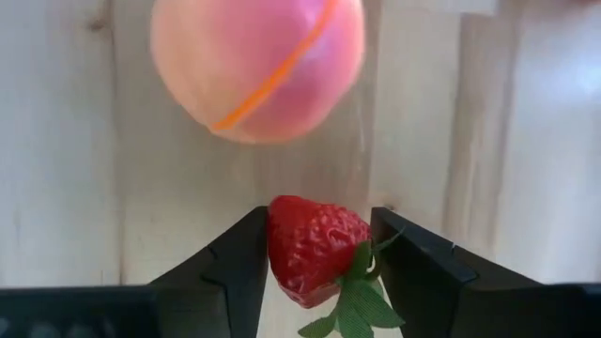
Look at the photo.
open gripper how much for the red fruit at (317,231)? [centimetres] Maybe 2.7 centimetres.
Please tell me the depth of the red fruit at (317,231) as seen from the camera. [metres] The depth is 0.085 metres.
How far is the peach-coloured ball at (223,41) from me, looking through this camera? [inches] Somewhere near 2.4 inches.
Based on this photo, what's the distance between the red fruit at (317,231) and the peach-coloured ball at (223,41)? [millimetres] About 53 millimetres, straight-line.
